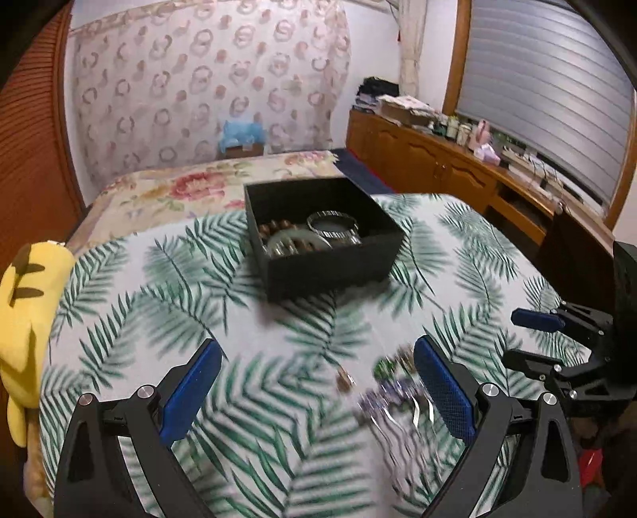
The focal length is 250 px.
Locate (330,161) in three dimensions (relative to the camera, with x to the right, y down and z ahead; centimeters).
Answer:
(6.3, -62.9, 129.6)

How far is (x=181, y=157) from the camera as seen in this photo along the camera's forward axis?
63.03 inches

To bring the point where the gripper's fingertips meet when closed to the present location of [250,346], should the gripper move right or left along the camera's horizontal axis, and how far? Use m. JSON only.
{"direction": "left", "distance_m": 0.053}

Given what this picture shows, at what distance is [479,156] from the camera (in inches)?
42.55

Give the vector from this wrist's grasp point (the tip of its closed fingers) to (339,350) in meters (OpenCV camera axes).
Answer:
(0.016, 0.027, 0.055)

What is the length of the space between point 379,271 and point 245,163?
3.898 feet

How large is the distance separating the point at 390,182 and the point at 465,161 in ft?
2.239

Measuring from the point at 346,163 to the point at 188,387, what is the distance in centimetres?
139.1

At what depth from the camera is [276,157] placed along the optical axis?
126.2 centimetres

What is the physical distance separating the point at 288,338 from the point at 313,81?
2.150 metres

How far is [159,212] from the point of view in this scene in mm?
789

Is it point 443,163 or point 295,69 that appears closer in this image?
point 443,163

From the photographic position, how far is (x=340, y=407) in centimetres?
15.2

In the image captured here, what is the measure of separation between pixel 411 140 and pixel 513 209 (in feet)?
2.794

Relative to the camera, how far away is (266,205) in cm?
27.1

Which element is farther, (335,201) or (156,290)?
(335,201)

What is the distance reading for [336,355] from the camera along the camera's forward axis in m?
0.182

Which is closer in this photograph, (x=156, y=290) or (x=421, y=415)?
(x=421, y=415)

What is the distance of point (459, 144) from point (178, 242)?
1.774 metres

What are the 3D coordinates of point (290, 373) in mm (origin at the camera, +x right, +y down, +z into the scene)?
(-21, 74, 167)

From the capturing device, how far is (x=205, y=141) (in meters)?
1.620

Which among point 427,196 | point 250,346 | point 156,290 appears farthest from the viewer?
point 427,196

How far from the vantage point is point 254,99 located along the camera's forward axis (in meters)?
1.564

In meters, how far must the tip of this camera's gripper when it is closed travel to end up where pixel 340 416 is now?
0.068

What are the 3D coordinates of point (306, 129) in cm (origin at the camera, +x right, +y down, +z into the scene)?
(-11.0, -123.3, 186.7)

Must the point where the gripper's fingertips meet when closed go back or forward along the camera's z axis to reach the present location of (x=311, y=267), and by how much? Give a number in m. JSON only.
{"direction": "forward", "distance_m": 0.062}

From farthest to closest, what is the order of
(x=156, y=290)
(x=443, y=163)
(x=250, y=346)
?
(x=443, y=163) → (x=156, y=290) → (x=250, y=346)
